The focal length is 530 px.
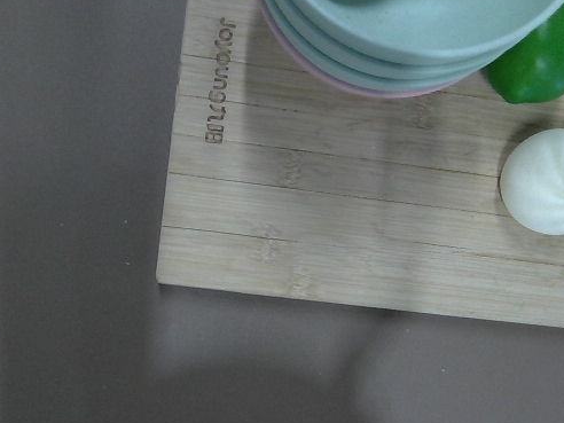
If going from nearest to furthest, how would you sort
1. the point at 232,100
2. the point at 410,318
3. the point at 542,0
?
the point at 542,0 < the point at 232,100 < the point at 410,318

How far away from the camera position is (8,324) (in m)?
0.309

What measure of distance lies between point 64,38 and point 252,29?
10.9cm

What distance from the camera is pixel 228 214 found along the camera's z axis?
305mm

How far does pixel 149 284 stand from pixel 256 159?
3.85 inches

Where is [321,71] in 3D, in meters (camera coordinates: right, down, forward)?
(0.018, -0.065, 0.247)

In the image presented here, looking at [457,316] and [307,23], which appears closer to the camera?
[307,23]

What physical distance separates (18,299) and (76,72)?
0.451ft

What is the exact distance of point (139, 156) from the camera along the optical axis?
0.312m

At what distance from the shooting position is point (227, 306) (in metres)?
0.317

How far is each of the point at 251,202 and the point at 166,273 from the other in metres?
0.064

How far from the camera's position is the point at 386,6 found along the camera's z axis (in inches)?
9.90

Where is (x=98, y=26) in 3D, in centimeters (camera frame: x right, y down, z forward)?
(-10.7, -10.7, 30.9)

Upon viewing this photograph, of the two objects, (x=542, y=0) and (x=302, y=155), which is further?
(x=302, y=155)

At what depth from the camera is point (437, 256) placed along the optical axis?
0.316 meters

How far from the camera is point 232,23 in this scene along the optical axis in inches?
11.84

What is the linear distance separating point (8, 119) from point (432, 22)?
238 millimetres

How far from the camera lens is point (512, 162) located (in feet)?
0.991

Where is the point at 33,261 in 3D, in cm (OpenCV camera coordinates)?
(-14.6, 3.0, 31.0)

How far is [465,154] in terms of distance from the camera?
0.315m

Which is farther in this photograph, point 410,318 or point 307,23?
point 410,318

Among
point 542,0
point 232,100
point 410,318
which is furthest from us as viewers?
point 410,318

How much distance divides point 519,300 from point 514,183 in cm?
7.4
